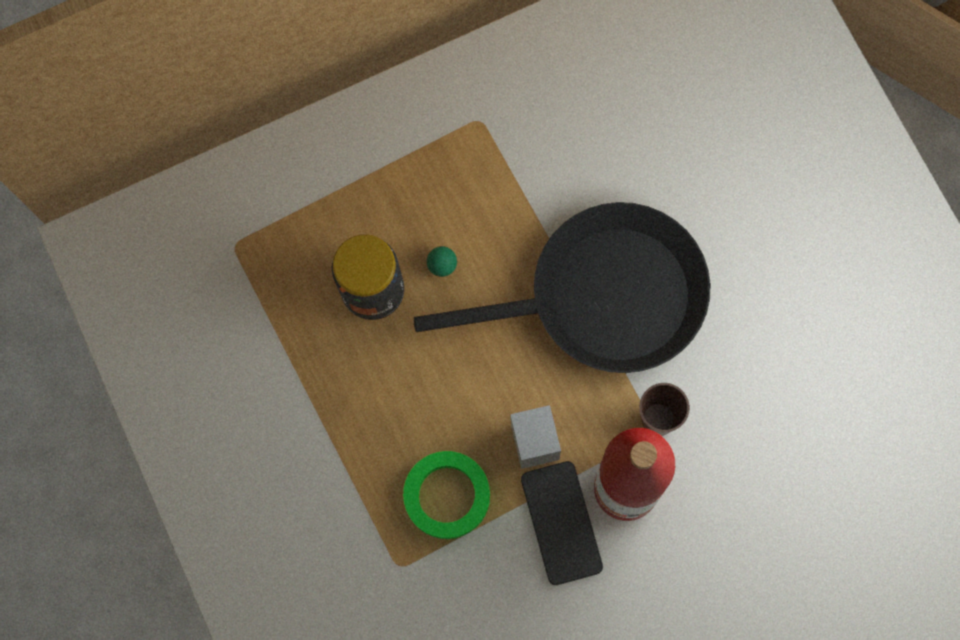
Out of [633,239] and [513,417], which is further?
[633,239]

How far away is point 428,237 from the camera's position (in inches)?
87.84

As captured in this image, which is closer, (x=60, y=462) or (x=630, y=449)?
(x=630, y=449)

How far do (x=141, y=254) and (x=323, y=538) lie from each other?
477mm

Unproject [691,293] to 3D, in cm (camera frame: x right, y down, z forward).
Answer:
(29.1, -3.6, 219.2)

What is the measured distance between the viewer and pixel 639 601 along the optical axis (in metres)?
2.11

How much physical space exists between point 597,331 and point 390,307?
28.6 centimetres

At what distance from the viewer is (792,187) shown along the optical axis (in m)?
2.24

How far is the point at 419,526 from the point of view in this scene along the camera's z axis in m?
2.12

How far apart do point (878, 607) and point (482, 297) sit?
0.67 meters

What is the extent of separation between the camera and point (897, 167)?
223.9 centimetres

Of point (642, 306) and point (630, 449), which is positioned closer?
point (630, 449)

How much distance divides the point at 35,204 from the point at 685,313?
0.95m

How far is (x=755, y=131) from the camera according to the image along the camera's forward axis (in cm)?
225.6

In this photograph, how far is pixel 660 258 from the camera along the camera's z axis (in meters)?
2.21

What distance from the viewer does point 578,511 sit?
6.988 feet

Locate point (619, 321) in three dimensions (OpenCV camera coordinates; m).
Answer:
(0.192, 0.002, 2.193)

